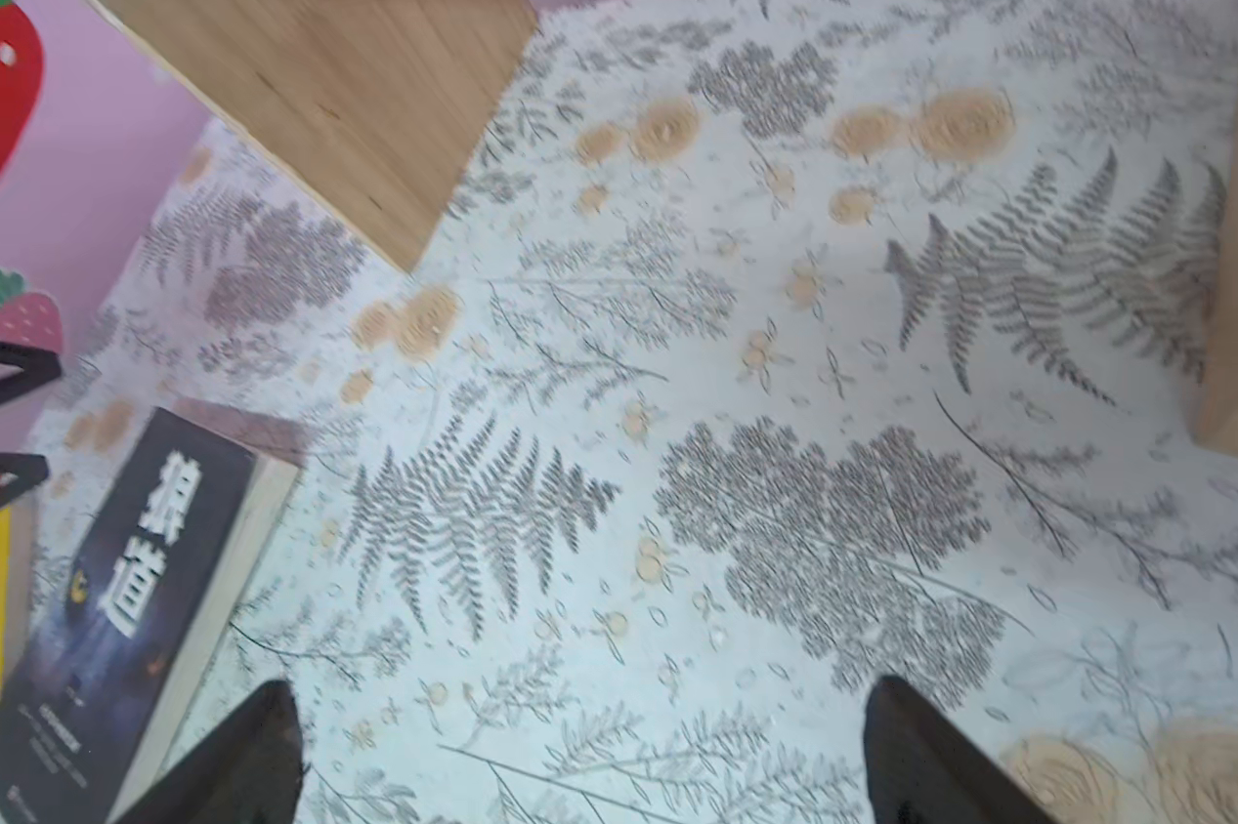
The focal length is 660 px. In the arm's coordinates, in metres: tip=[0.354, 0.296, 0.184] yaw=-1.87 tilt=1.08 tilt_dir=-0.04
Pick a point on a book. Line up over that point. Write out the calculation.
Book: at (74, 744)
Spot straight below the gripper: (786, 756)
Offset right in the picture: about -0.367 m
Offset up in the picture: about 0.012 m
Picture right, in the arm's axes = (cos(yaw), sin(yaw)) = (cos(-1.87), sin(-1.87)) = (-0.295, -0.956)
Picture up, in the arm's axes = (-sin(yaw), cos(yaw)) = (0.956, -0.295)
Move = offset right * picture right + offset up * picture up = -0.367 * (-0.295, -0.956) + 0.012 * (0.956, -0.295) = (0.120, 0.347) m
Target = tip + move = (0.354, 0.296) + (0.120, 0.347) = (0.474, 0.643) m
Length of the move = sqrt(0.120^2 + 0.347^2) = 0.367 m
Lined up before moving (within 0.02 m)? 0.367 >= 0.02, so no
